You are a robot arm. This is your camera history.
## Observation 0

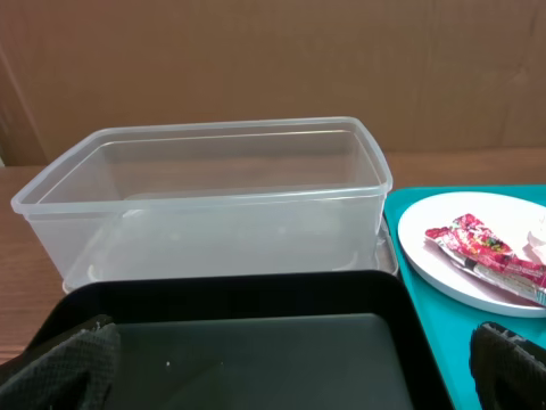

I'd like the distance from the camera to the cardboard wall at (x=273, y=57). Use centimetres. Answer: 55.1 centimetres
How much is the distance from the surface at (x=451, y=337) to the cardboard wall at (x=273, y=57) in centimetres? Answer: 44.4 centimetres
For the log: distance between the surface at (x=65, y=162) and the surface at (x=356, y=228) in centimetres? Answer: 29.4 centimetres
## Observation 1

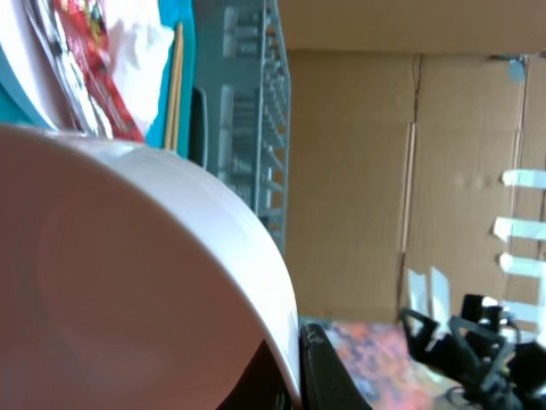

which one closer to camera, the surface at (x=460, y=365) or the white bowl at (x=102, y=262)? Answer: The white bowl at (x=102, y=262)
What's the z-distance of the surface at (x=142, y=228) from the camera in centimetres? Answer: 11.6 centimetres
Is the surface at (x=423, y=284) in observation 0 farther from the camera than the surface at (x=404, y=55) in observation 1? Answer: No
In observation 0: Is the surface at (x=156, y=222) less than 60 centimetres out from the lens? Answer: Yes
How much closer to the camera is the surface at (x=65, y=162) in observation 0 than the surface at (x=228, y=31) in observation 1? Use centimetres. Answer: 6.6 centimetres
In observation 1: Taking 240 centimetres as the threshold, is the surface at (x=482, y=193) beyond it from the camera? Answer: No
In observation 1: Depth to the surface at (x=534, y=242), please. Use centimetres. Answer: 105.0 centimetres
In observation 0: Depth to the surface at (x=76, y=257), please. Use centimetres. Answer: 33.2 centimetres
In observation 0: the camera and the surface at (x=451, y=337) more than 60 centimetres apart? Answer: No
